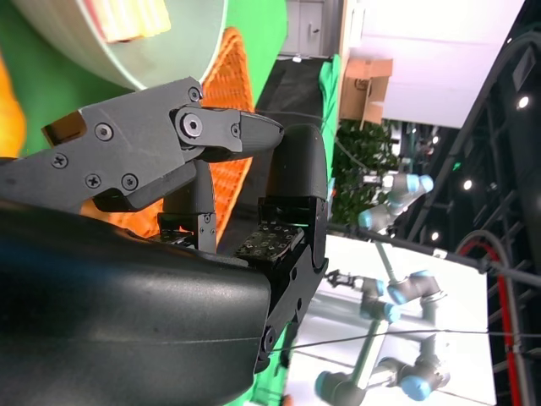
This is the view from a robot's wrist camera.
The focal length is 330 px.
Q1. The spot at <322, 119> is how far from the camera in feet? Roughly is fine.
A1. 4 feet

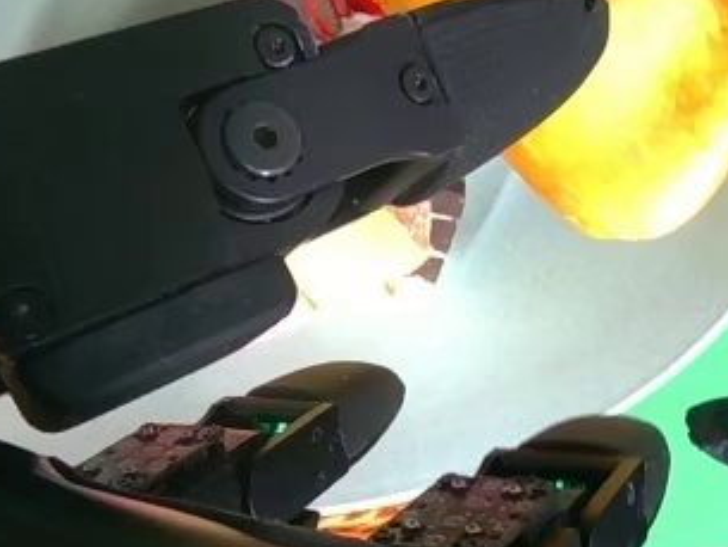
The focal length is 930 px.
Q2. The spot at <483, 385> is how far from the camera in feet? Roughly is fine.
A2. 1 foot

